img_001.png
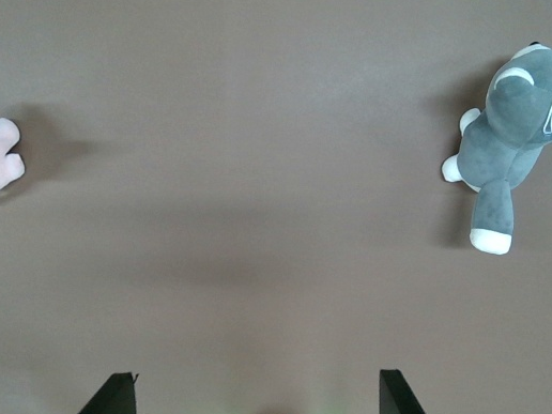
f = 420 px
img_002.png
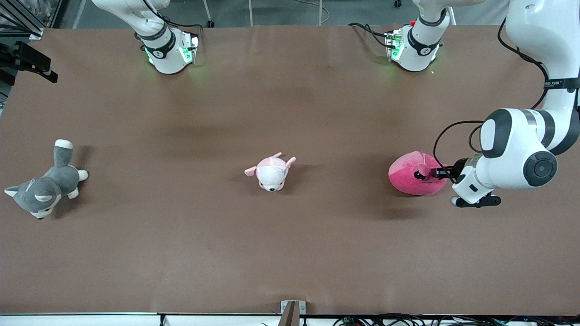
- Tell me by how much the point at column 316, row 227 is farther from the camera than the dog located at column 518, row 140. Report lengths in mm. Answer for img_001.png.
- Approximately 156 mm.
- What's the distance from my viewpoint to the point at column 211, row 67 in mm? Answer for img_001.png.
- It's about 635 mm away.
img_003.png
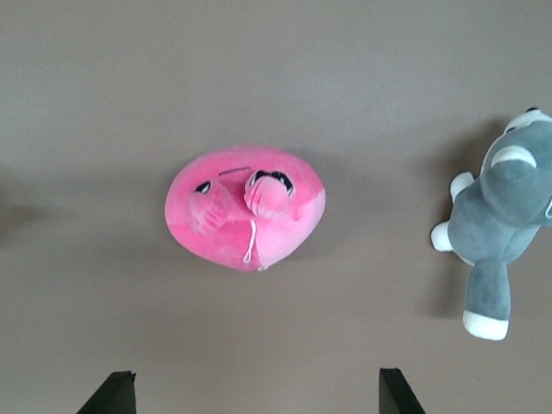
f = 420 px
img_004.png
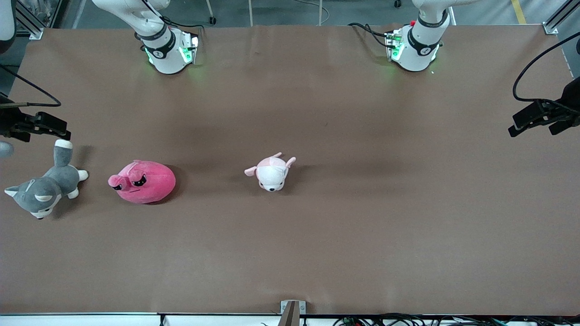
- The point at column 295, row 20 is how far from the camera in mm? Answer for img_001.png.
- I'd estimate 616 mm.
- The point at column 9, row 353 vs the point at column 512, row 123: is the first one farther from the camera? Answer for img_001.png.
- yes
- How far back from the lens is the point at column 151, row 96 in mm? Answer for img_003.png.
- It's about 554 mm away.
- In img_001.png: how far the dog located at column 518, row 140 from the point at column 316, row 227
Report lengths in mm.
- I get 308 mm.
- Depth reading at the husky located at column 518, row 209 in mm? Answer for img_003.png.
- Looks like 440 mm.
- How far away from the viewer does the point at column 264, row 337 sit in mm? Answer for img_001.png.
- The depth is 707 mm.
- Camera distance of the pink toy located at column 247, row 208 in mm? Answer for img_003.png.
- That's 419 mm.
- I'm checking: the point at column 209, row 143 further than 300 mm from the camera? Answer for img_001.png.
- yes
